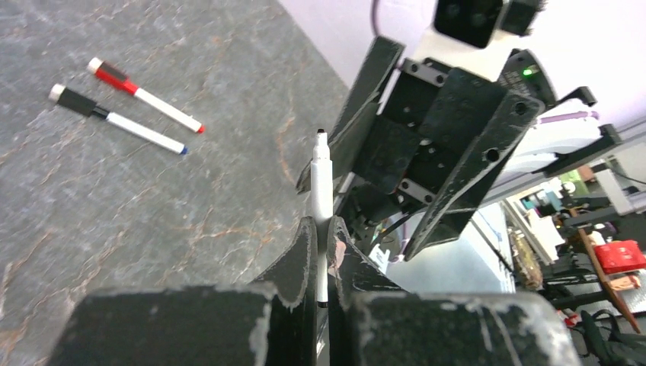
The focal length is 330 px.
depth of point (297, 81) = 21.9 in.
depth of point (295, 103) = 20.5 in.
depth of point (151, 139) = 12.1 in.
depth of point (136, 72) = 13.2 in.
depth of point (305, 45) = 25.1 in.
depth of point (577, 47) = 21.8 in.
